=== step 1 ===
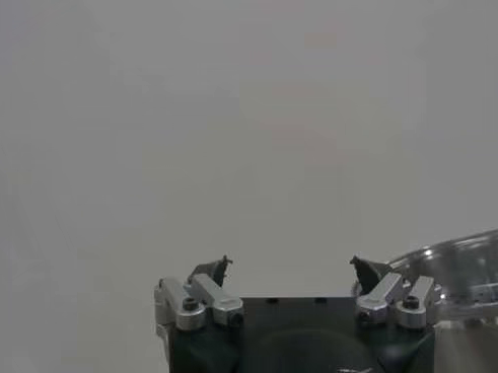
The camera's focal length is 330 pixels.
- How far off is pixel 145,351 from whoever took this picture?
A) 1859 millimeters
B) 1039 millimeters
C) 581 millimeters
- C)
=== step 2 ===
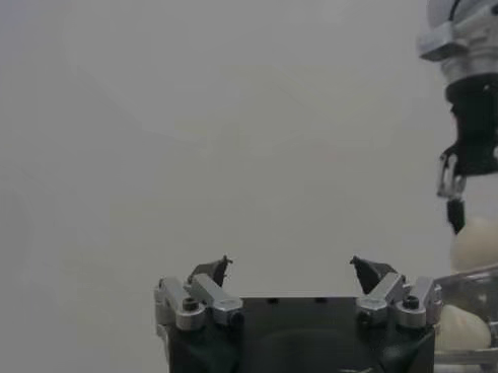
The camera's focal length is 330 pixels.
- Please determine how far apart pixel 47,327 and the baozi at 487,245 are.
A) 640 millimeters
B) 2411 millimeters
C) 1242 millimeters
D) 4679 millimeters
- A)
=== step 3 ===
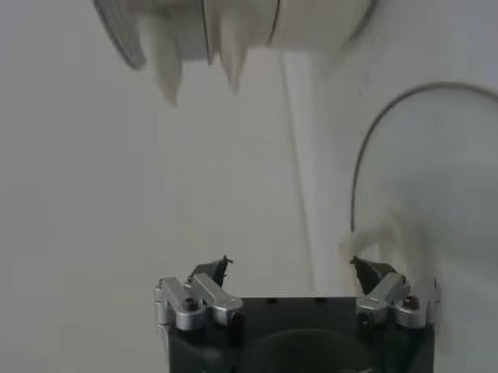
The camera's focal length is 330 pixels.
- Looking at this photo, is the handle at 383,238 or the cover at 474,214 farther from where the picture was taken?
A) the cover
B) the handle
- B)
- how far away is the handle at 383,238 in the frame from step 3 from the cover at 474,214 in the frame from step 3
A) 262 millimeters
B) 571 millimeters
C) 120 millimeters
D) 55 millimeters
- C)
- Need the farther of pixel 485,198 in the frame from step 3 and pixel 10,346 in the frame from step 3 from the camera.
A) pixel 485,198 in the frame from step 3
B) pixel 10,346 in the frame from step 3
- B)
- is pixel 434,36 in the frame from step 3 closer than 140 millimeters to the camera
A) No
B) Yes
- A)
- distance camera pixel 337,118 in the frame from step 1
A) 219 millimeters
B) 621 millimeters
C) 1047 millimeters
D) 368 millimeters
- B)
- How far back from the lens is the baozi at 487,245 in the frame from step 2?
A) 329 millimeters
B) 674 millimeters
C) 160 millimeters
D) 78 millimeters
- A)
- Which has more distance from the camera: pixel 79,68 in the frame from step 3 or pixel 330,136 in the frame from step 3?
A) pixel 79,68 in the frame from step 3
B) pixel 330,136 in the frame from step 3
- A)
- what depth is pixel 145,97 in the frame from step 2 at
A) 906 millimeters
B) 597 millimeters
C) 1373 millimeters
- B)
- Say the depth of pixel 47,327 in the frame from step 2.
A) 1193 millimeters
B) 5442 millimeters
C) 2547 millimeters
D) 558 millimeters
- D)
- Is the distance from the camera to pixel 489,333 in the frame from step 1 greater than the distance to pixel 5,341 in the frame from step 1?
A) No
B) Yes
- A)
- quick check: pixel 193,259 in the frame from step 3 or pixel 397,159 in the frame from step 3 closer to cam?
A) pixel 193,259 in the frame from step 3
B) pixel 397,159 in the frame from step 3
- B)
